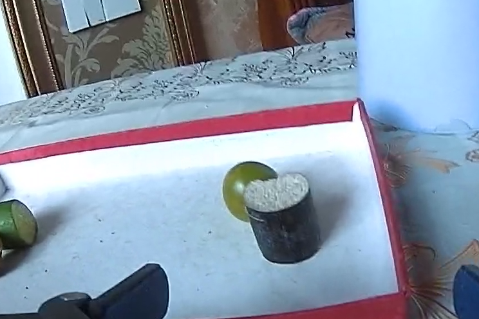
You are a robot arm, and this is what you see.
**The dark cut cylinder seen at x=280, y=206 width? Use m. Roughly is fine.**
0.03 m

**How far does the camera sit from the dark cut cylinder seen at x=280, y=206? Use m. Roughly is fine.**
0.22 m

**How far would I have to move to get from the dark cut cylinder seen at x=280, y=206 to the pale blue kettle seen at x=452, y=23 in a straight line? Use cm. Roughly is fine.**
19 cm

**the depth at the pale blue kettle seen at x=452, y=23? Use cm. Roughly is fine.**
32 cm

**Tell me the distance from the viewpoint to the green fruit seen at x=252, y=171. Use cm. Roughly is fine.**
26 cm

